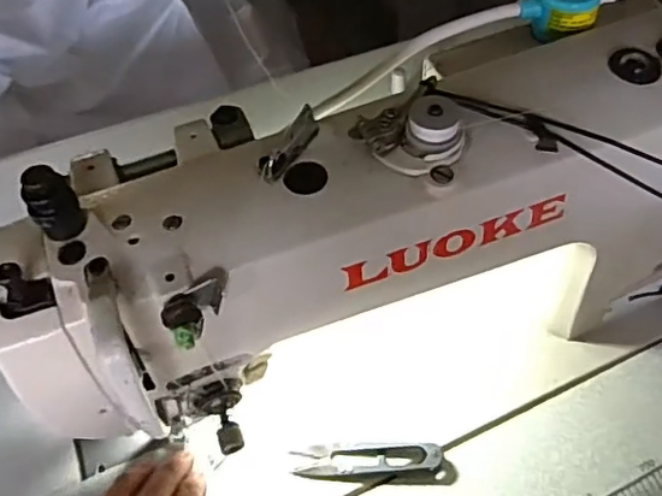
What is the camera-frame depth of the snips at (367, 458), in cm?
44.9
